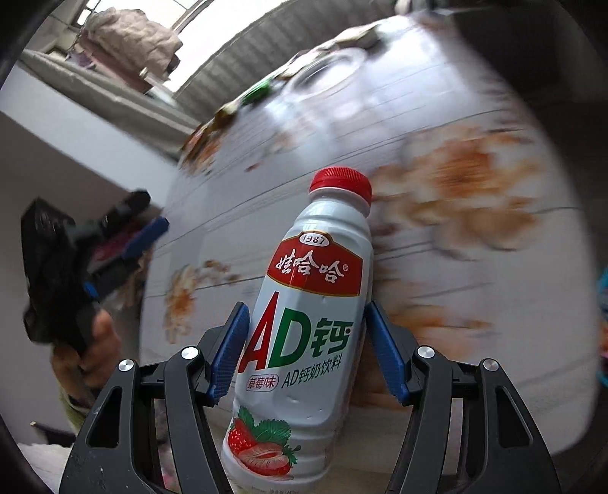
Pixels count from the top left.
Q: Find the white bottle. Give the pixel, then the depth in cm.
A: (304, 334), 9.5 centimeters
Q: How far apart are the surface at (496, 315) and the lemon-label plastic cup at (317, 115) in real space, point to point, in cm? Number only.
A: No lemon-label plastic cup visible.
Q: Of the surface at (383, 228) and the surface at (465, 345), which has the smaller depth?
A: surface at (465, 345)
